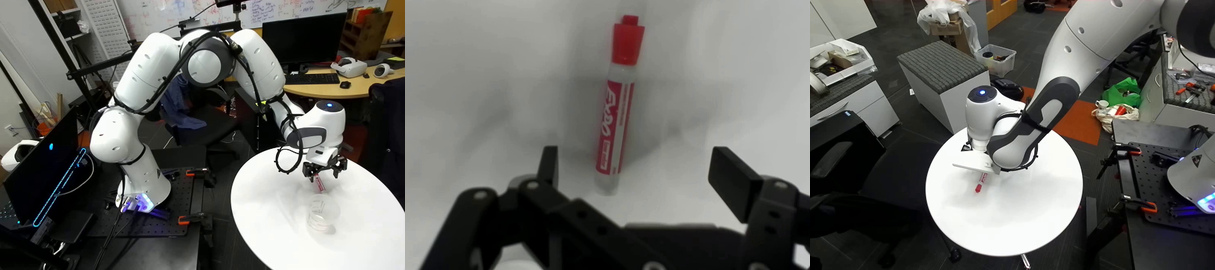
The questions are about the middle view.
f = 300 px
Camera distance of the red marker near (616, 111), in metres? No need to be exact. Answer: 0.18 m.
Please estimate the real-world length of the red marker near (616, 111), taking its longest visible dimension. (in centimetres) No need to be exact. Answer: 11 cm.
